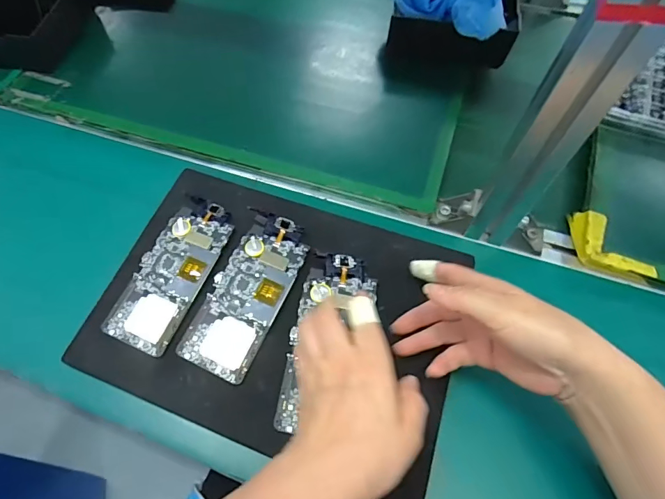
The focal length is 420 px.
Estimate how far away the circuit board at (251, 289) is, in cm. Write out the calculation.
Edges: (287, 217), (206, 371)
Real size ≈ 17.6 cm
Size in the image = √((287 - 206)² + (371 - 217)²) = 174 px
Distance from the camera = focal length × real size / size in the image = 420 × 17.6 / 174 = 42.5 cm
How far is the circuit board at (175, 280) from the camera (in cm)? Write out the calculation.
Edges: (213, 202), (129, 345)
Real size ≈ 17.6 cm
Size in the image = √((213 - 129)² + (345 - 202)²) = 166 px
Distance from the camera = focal length × real size / size in the image = 420 × 17.6 / 166 = 44.5 cm
